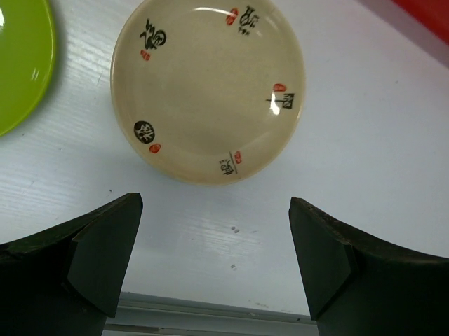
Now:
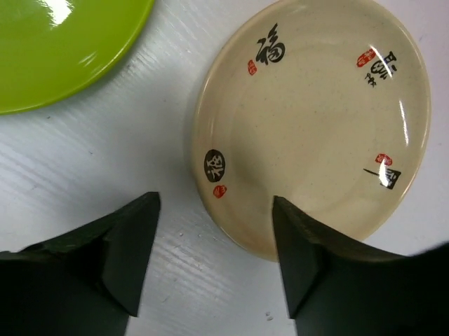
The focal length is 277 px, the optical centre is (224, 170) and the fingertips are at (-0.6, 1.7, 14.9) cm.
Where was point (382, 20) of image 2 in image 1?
out of view
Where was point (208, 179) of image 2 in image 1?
[142, 142]
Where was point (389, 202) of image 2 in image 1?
[292, 118]
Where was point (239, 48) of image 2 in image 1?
[127, 46]
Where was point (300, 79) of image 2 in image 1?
[186, 50]
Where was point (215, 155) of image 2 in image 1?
[143, 124]
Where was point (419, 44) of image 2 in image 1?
out of view
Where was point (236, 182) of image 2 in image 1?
[167, 138]
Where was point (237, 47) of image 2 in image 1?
[125, 46]
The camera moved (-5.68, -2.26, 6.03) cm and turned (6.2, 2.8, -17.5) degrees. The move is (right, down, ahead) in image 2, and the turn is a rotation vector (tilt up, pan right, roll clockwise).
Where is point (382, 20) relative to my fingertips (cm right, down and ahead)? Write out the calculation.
Same point in image 1: out of view, so can't triangulate
Depth ≈ 14.9 cm
Right of the camera ≈ 8.6 cm
Down from the camera ≈ -8.2 cm
From the fingertips = (right, down, depth) − fingertips = (8.6, -8.2, 14.9) − (-0.6, 1.7, 14.9) = (9.2, -9.9, 0.0) cm
Between the fingers? no
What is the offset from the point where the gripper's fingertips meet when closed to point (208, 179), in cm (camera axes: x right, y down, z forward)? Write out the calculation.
Same point in image 1: (142, 142)
Lens distortion: small
Corrected for the turn = (142, 142) rotated by (-6.2, -2.8, 17.5) degrees = (136, 146)
Shift in x = 136 − 208 = -72 px
Pixels from centre = 136 − 224 = -88 px
Depth = (focal length × move right − pixels from centre × move ahead) / shift = (277 × (-5.68) − (-88) × 6.03) / (-72) = (-1573.36 − (-530.64)) / (-72) = -1042.72 / (-72) = 14.5 cm
Right of the camera = (x − centre x) × depth / focal length = (208 − 224) × 14.5 / 277 = -0.8 cm
Down from the camera = (y − centre y) × depth / focal length = (179 − 170) × 14.5 / 277 = 0.5 cm
From the fingertips = (right, down, depth) − fingertips = (-0.8, 0.5, 14.5) − (-0.6, 1.7, 14.9) = (-0.2, -1.2, -0.4) cm
Between the fingers? maybe
